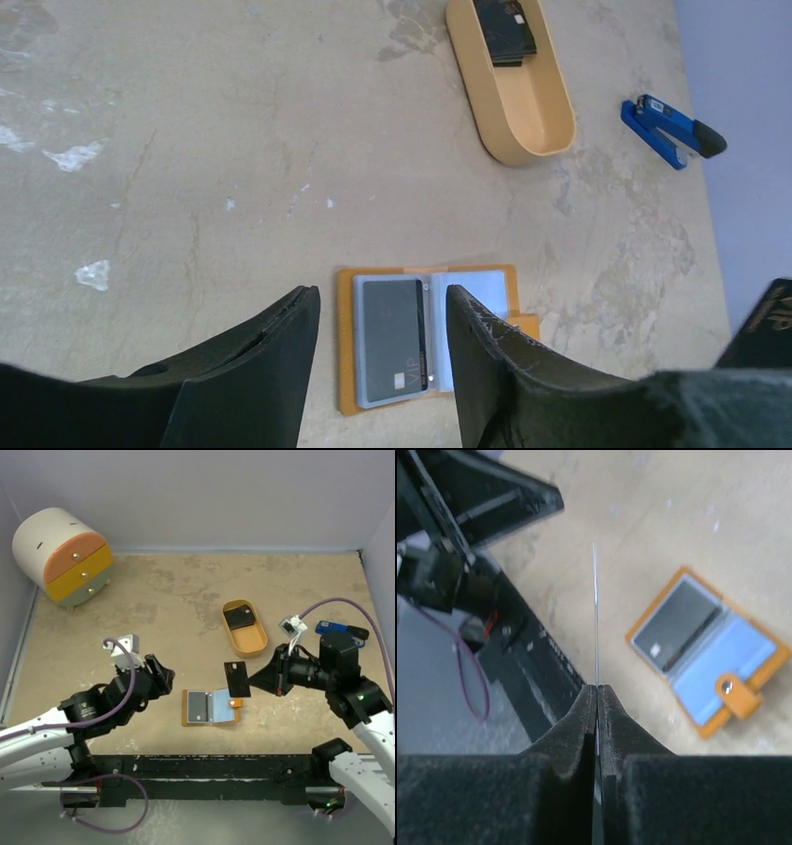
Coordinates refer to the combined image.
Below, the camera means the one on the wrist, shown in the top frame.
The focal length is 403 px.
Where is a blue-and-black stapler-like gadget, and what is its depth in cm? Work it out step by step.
Location: (670, 131)
Opposite edges: (655, 151), (682, 114)
Size in pixels = √((682 − 655)² + (151 − 114)²) = 46 px
True size ≈ 5.8 cm
Depth = focal length × true size / size in pixels = 403 × 5.8 / 46 = 50.8 cm
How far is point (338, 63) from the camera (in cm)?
33.0
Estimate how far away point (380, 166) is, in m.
0.334
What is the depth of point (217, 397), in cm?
6.5
